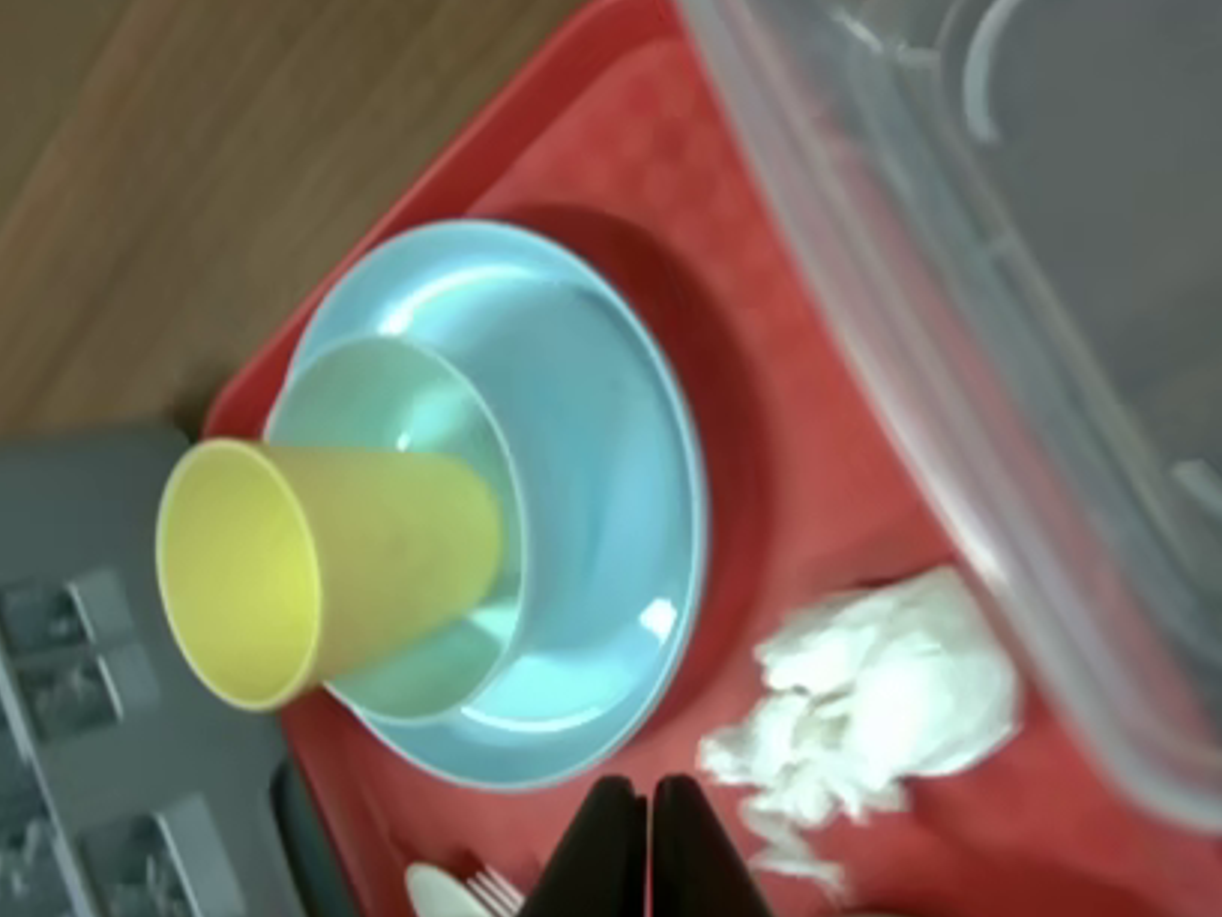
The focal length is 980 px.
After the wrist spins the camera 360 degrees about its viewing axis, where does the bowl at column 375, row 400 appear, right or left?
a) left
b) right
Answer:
a
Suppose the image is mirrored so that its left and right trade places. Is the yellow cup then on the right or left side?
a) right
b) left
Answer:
a
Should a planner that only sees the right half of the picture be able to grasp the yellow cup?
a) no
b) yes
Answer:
a
